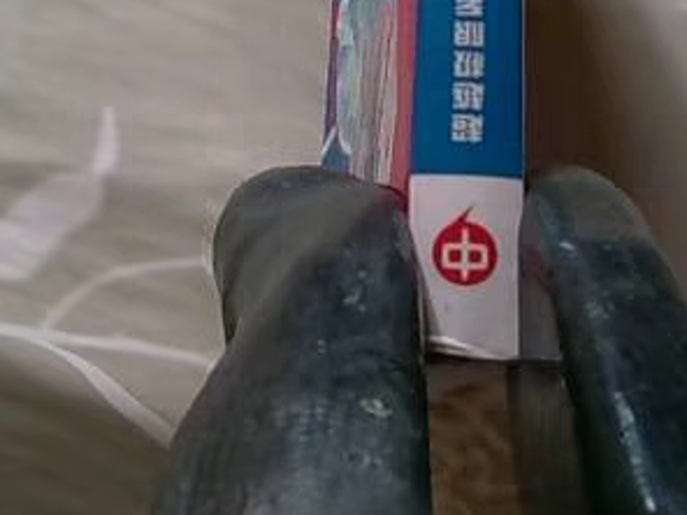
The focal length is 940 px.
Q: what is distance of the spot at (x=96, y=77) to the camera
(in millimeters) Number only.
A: 263
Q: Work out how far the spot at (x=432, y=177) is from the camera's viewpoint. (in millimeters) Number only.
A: 90
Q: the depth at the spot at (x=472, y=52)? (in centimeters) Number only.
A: 9.2
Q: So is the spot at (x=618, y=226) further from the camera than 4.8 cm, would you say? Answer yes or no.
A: yes
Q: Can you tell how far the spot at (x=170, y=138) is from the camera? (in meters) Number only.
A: 0.254
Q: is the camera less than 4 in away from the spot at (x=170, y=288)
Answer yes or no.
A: no
